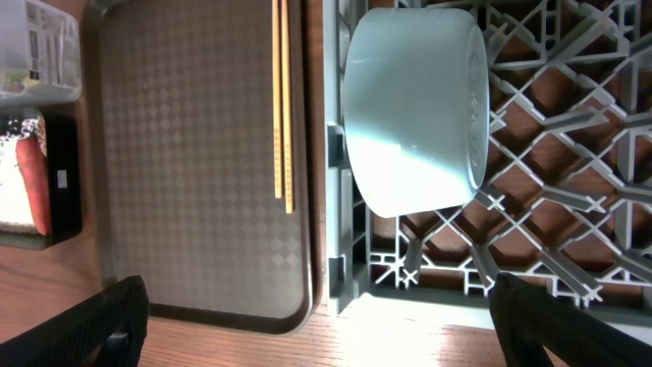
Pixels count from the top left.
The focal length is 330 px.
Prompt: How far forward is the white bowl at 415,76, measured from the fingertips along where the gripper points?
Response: 2.9 inches more.

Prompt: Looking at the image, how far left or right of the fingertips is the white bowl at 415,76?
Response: It comes to 1.5 inches to the right.

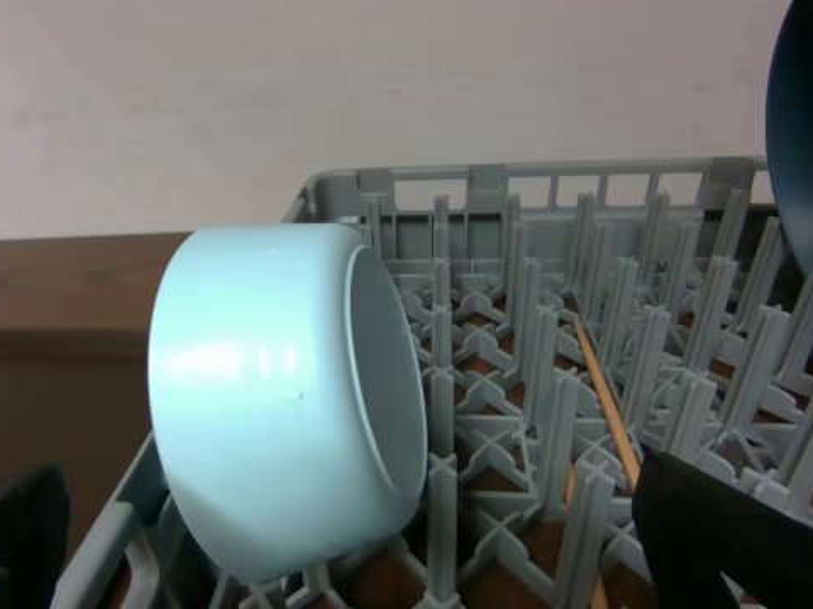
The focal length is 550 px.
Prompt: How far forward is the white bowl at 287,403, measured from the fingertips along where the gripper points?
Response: 1.6 inches more.

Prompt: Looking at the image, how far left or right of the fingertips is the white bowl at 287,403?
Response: It comes to 0.7 inches to the left.

